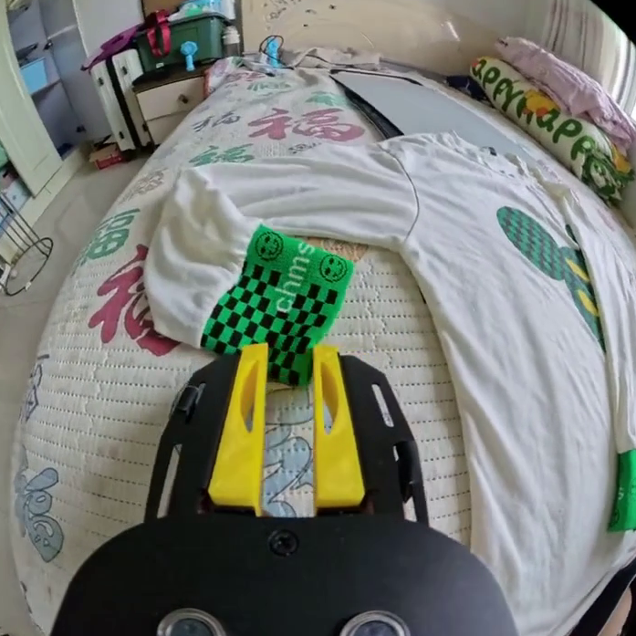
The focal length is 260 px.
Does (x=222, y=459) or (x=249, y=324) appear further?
(x=249, y=324)

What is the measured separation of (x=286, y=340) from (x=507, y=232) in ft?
1.088

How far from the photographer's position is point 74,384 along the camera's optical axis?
0.518 feet

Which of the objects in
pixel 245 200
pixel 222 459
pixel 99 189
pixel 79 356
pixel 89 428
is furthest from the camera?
pixel 99 189

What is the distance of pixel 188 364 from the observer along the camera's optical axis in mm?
187

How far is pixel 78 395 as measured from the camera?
0.504 feet

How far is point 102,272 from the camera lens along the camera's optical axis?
226mm

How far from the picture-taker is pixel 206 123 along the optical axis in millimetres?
482

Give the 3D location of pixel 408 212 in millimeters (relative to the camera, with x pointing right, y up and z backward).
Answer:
(115, 133, -300)

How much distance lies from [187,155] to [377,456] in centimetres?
53.3

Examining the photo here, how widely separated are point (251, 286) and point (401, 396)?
153 millimetres

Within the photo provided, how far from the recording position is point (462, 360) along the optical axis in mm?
201

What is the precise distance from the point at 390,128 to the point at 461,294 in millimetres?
439

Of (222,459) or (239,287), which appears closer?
(222,459)

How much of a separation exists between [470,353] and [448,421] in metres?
0.061

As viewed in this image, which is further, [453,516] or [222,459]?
[453,516]

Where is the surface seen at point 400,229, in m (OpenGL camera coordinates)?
(0.095, 0.102, -0.281)

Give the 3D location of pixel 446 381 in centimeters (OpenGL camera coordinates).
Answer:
(11.1, -5.2, -20.1)

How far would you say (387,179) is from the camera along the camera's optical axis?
1.108 feet

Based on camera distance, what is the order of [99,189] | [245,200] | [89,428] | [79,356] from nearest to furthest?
[89,428] < [79,356] < [245,200] < [99,189]

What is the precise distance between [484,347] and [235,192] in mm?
334

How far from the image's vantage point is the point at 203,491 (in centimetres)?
5.4

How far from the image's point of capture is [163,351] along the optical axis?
0.188m
